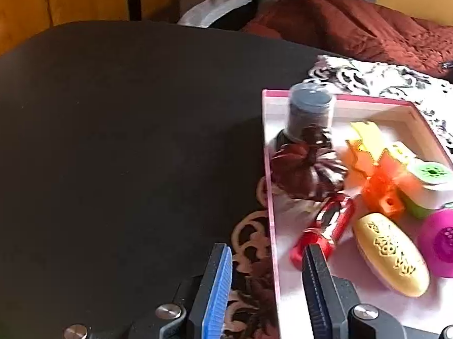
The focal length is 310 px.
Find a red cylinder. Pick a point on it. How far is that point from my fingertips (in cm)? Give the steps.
Where the fingertips would meet: at (265, 251), depth ≈ 13.1 cm
Red cylinder: at (326, 226), depth ≈ 22.2 cm
Forward = object depth - fingertip depth = 22.2 - 13.1 = 9.1 cm
Right of the fingertips ≈ 4.4 cm
Down from the fingertips ≈ 0.7 cm
Straight-line distance = √(forward² + right² + down²) = √(9.1² + 4.4² + 0.7²) = 10.1 cm
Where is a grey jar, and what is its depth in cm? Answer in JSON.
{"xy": [311, 115], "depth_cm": 26.9}
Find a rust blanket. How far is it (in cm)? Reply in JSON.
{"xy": [374, 33], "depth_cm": 67.5}
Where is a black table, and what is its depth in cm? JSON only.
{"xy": [70, 145], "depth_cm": 29.9}
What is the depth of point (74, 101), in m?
0.357
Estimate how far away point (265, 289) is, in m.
0.210
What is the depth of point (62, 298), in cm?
18.4
